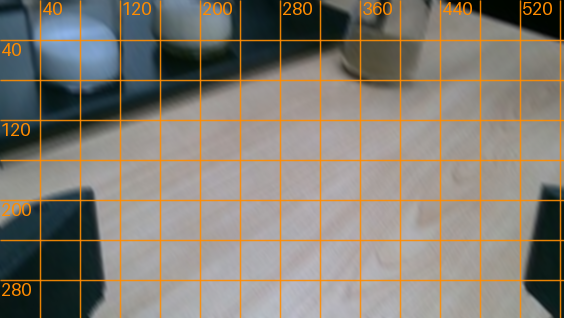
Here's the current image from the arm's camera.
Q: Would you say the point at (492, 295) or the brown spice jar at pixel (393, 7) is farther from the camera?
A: the brown spice jar at pixel (393, 7)
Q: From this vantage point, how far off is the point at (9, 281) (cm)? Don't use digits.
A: six centimetres
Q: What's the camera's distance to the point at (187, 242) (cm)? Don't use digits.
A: twenty-one centimetres
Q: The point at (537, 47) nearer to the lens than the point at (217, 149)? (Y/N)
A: N
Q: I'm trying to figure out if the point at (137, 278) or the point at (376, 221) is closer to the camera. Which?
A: the point at (137, 278)
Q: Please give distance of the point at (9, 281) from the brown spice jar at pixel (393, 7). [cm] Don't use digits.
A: thirty-five centimetres
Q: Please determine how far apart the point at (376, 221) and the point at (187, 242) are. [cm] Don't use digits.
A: ten centimetres
